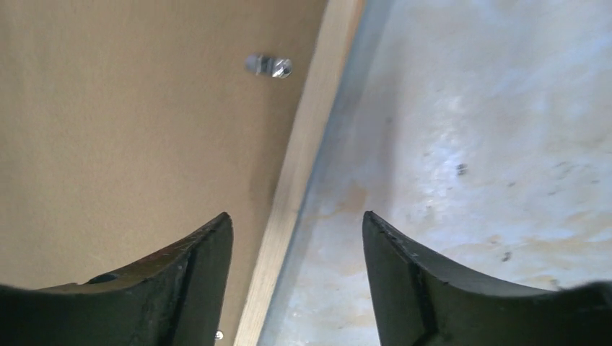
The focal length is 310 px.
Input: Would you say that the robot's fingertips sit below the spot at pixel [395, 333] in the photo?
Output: No.
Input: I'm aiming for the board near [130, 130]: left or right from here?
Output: The board near [130, 130]? left.
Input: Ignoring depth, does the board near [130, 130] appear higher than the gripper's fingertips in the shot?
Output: Yes.
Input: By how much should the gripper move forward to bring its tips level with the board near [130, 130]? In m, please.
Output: The board near [130, 130] is 0.056 m ahead.
